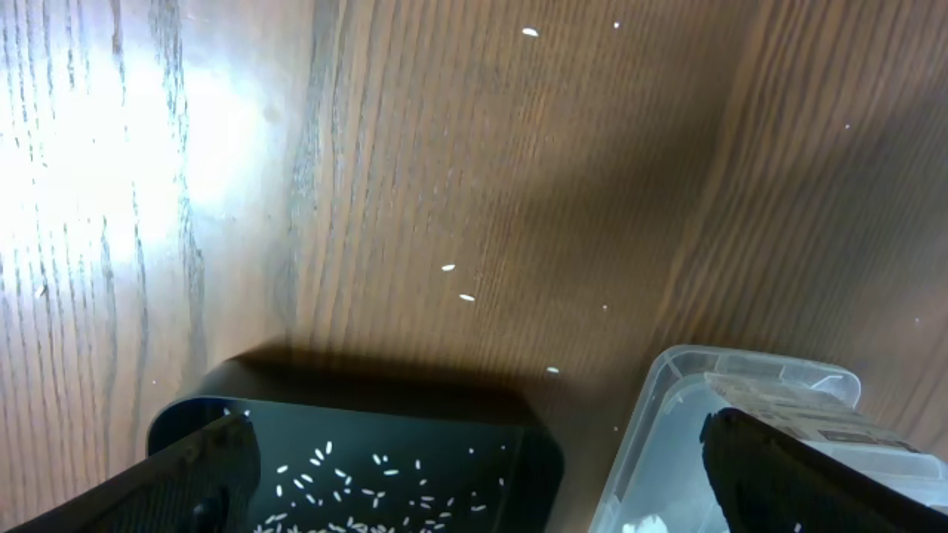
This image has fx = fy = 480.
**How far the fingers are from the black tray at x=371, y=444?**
Approximately 0.189 m.

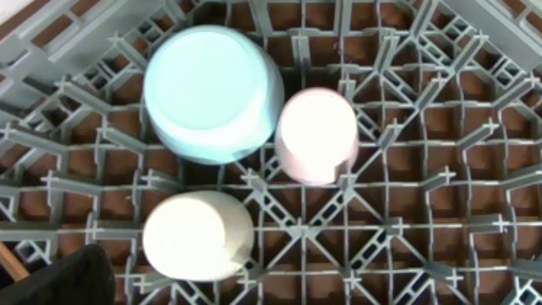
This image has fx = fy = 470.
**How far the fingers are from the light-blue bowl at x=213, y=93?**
Approximately 0.293 m.

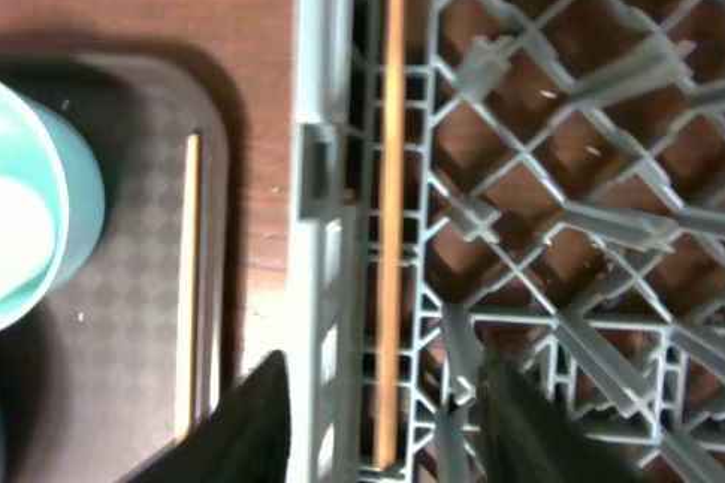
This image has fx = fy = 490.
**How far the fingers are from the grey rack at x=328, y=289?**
Approximately 0.075 m.

